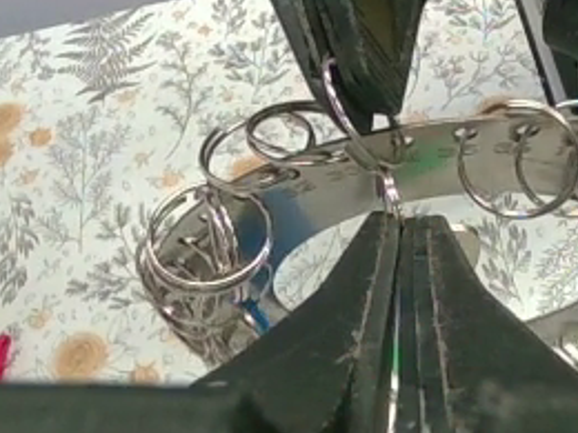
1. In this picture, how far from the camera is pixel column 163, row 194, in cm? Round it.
about 71 centimeters
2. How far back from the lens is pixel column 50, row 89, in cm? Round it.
about 83 centimeters
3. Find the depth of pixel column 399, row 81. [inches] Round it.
about 6 inches
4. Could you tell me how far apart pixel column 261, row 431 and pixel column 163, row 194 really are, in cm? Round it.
about 68 centimeters
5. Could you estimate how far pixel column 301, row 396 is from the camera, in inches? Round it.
about 3 inches
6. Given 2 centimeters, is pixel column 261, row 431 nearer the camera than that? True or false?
false
